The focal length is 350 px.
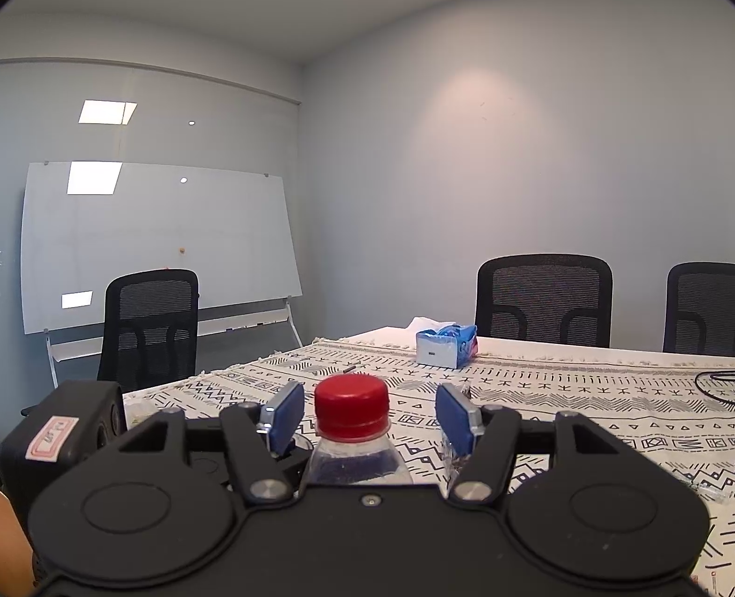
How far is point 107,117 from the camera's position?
1397 mm

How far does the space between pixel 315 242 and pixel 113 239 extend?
1.342 m

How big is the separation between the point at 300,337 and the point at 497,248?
139.0 cm

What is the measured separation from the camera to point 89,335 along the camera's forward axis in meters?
1.255

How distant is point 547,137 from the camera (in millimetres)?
1420

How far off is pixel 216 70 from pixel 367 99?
110.3 cm

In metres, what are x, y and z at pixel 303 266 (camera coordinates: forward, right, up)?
(2.415, -0.449, 0.223)

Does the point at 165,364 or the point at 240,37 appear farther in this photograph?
the point at 240,37

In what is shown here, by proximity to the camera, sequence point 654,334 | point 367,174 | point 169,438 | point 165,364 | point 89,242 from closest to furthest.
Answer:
point 169,438
point 165,364
point 654,334
point 89,242
point 367,174

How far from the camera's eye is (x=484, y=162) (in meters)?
1.640

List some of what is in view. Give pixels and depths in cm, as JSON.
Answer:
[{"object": "patterned tablecloth", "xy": [576, 400], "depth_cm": 47.6}, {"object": "red cap", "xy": [352, 404], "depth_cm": 12.0}, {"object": "whiteboard", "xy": [156, 246], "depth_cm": 158.9}]

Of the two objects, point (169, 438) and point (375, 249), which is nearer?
point (169, 438)

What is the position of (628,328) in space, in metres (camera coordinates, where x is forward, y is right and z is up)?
(1.255, 1.179, -0.126)

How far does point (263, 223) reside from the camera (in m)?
2.126

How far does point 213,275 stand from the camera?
1.829m

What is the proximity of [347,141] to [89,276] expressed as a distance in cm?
176.5

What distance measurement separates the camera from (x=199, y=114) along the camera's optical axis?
1.863m

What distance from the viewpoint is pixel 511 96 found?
1.501 m
